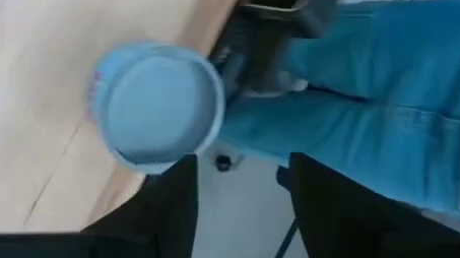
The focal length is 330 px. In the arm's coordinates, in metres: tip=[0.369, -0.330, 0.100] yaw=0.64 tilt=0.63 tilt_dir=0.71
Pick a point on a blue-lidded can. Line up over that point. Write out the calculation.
Blue-lidded can: at (156, 108)
Going straight down, the gripper lands at: (154, 116)
Offset right in the image ≈ 0.001 m
Offset up in the image ≈ 0.004 m
Image right, in the arm's axes = (cos(yaw), sin(yaw)) = (cos(0.64), sin(0.64)) = (0.802, 0.597)
Image up, in the arm's axes = (-sin(yaw), cos(yaw)) = (-0.597, 0.802)
Move = offset right × image right + offset up × image up = 0.001 × (0.802, 0.597) + 0.004 × (-0.597, 0.802) = (-0.002, 0.004) m
New position = tip + move = (0.369, -0.330) + (-0.002, 0.004) = (0.367, -0.326) m
Distance to move = √((-0.002)² + 0.004²) = 0.004 m
Lined up to begin with (within 0.02 m)? 0.004 < 0.02, so yes
